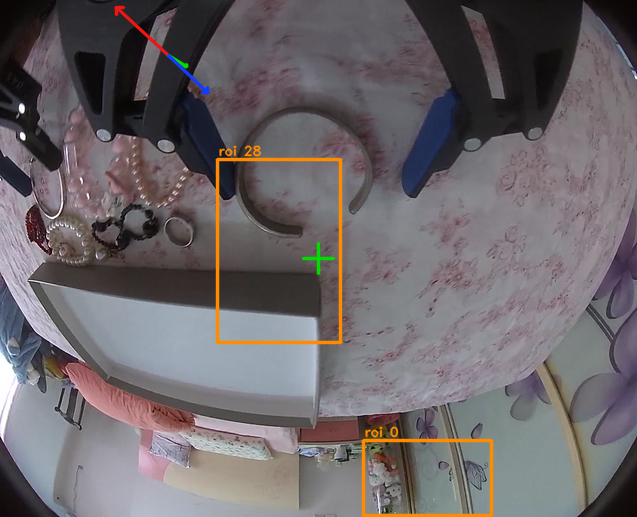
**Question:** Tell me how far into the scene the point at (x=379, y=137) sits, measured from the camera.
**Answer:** 10.5 cm

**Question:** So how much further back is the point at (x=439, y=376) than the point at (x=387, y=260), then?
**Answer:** 9.6 cm

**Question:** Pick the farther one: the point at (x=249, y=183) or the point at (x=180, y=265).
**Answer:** The point at (x=180, y=265)

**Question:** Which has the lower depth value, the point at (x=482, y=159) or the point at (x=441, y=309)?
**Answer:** The point at (x=482, y=159)

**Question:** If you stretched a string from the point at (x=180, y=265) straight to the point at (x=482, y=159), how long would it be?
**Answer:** 19.9 cm

